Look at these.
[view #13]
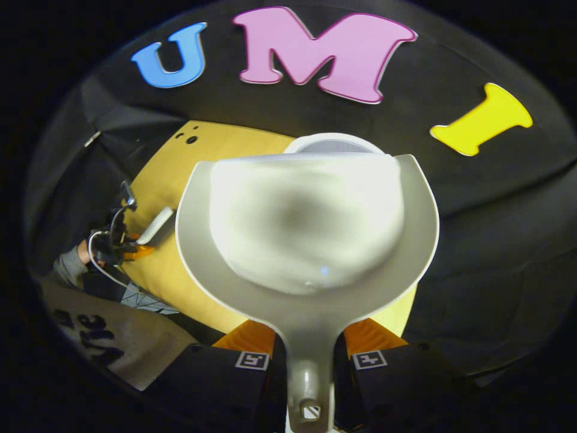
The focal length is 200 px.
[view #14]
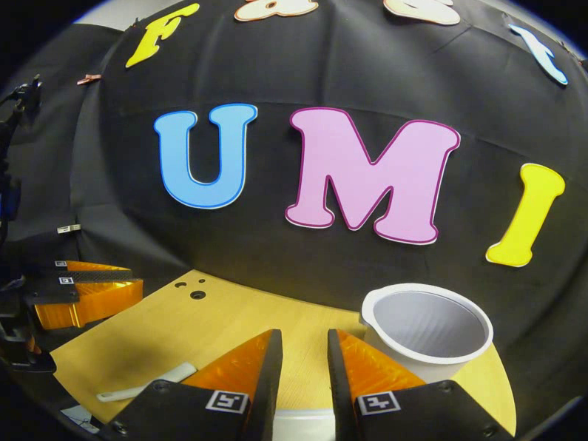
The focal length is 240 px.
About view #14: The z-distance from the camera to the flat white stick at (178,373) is 33.2 centimeters.
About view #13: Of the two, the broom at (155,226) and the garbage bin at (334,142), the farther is the broom.
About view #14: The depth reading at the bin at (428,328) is 37.9 centimeters.
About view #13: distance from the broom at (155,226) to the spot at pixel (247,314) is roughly 48.7 centimeters
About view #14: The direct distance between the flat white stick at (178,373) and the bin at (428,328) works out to 51.5 centimeters.
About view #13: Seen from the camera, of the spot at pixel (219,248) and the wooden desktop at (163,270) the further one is the wooden desktop at (163,270).
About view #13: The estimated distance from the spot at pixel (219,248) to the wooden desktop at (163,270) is 44.6 centimeters.
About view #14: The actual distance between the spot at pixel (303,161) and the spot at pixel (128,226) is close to 69.7 centimeters.
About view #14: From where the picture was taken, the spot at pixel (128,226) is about 72.8 centimeters away.
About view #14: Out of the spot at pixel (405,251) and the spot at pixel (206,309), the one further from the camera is the spot at pixel (206,309).
